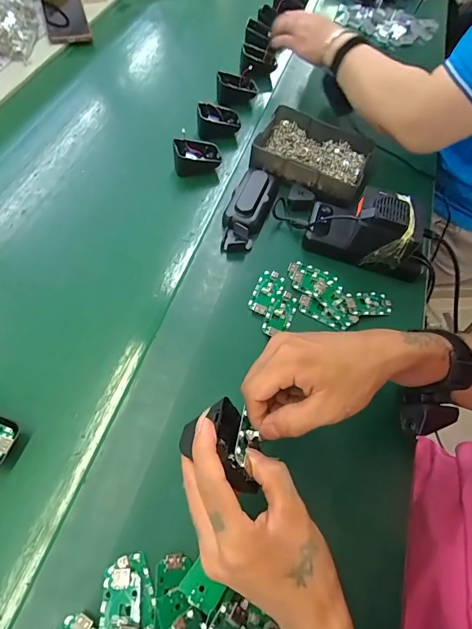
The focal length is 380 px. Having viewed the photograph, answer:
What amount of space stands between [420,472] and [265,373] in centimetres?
34.1

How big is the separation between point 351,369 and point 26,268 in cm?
43.9

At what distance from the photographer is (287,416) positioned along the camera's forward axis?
281 mm

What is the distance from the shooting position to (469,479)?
1.458ft

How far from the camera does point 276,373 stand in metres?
0.273

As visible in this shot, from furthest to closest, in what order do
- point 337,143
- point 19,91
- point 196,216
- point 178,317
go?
1. point 19,91
2. point 337,143
3. point 196,216
4. point 178,317

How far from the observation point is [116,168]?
1.721 ft

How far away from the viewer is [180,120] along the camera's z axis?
899 millimetres

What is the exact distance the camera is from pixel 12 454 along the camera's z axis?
346 mm

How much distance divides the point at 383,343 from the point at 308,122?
1.364 ft

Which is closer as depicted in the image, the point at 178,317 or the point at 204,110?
the point at 178,317

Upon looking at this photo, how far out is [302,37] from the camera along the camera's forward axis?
0.587 metres

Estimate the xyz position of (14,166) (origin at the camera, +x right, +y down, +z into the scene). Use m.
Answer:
(-0.327, -0.219, 0.555)

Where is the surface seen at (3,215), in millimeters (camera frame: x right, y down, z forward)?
(-307, -130, 495)

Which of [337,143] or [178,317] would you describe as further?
[337,143]

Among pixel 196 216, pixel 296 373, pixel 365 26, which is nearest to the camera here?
pixel 296 373

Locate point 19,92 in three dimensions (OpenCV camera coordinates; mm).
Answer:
(-381, -389, 660)

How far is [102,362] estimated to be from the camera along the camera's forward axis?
20.52 inches

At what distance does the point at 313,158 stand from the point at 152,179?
0.243m

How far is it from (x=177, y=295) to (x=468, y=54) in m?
0.472

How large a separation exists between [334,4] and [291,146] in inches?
24.07

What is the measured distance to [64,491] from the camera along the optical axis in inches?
13.42

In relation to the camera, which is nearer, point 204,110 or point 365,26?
point 204,110
